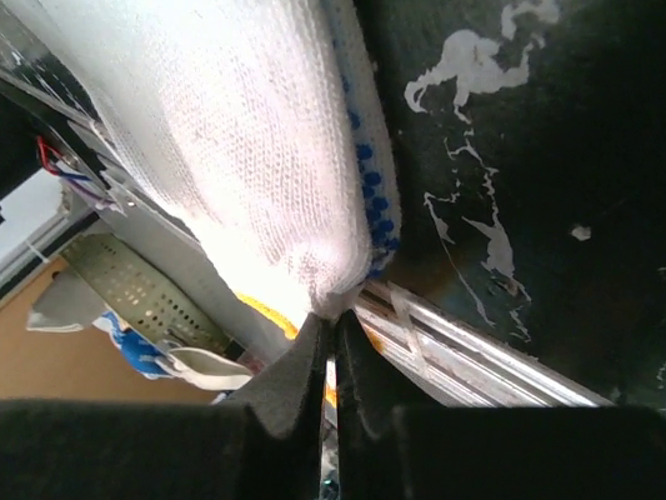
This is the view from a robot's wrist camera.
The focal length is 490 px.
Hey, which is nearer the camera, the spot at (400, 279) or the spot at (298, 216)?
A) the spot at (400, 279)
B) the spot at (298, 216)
B
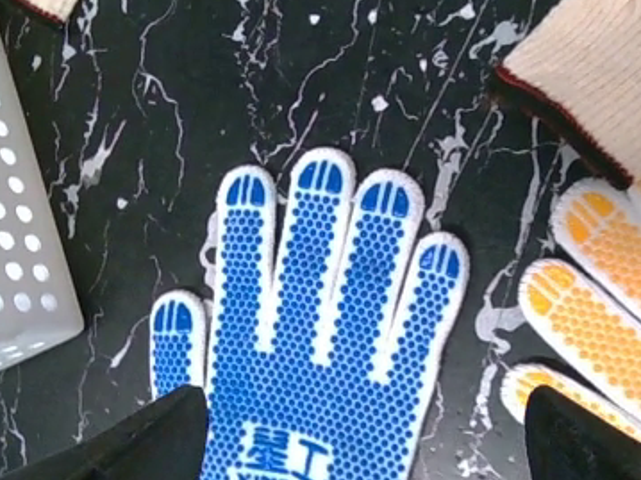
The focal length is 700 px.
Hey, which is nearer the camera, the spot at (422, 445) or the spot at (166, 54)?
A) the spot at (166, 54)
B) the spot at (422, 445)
B
